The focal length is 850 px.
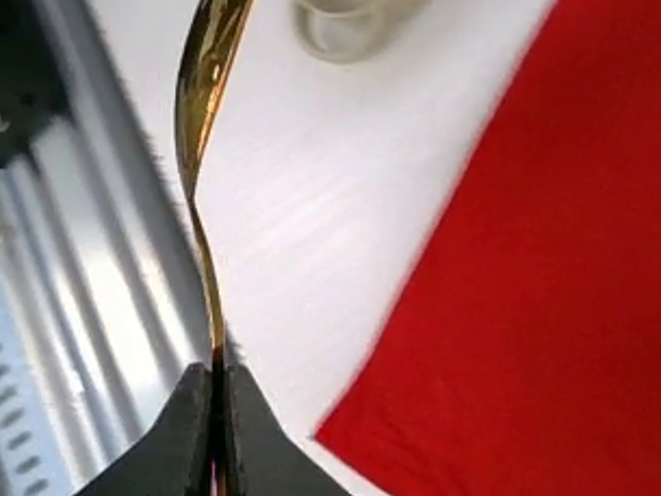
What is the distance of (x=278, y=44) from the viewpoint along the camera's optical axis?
30.4 cm

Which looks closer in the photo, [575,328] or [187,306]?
[575,328]

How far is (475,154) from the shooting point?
0.264 meters

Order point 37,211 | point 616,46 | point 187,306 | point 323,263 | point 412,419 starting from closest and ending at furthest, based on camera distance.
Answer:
point 616,46, point 412,419, point 323,263, point 187,306, point 37,211

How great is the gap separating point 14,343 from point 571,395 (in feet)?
0.796

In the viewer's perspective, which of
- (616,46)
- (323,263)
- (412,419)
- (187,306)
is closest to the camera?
(616,46)

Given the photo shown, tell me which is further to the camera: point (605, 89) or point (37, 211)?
point (37, 211)

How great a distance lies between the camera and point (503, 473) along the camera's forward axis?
254mm

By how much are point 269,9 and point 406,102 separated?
6.6cm

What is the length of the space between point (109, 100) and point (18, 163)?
60 millimetres

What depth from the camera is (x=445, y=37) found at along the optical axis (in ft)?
0.890

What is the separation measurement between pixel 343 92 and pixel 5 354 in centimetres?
19.9

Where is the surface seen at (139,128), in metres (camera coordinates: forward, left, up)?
(0.337, 0.077, 0.048)

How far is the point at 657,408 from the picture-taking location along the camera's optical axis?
234 millimetres

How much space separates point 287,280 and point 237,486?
0.207m

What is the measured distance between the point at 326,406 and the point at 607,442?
0.298 ft

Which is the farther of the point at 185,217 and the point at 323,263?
the point at 185,217

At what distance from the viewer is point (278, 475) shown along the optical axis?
96 mm

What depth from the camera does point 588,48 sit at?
0.248 meters

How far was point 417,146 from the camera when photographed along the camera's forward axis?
0.275 m

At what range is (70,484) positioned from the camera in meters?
0.347

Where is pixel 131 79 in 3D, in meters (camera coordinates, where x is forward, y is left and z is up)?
(0.340, 0.081, 0.068)

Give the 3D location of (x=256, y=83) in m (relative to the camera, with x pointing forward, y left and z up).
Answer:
(0.308, 0.027, 0.059)
